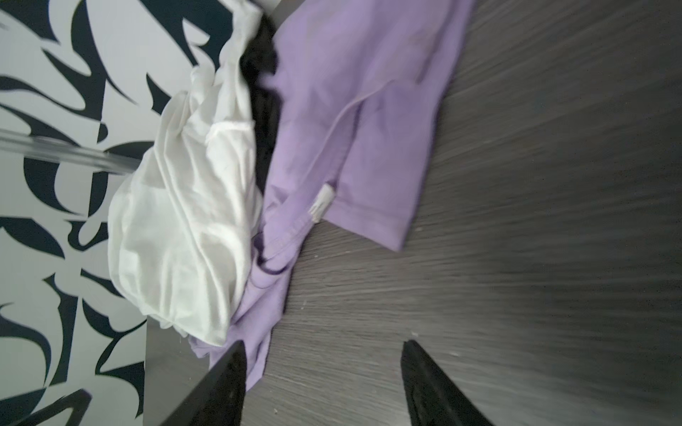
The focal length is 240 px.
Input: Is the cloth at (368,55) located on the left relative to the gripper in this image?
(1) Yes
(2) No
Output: 2
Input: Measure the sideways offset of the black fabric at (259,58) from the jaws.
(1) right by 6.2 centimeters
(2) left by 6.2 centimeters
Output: 2
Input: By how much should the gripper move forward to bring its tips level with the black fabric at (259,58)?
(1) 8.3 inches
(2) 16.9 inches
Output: 1
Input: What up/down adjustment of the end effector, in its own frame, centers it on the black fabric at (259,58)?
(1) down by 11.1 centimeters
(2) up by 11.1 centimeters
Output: 2
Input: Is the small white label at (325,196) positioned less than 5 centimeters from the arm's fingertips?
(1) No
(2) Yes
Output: 1
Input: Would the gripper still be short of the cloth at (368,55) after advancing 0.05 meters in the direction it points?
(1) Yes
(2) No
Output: 1
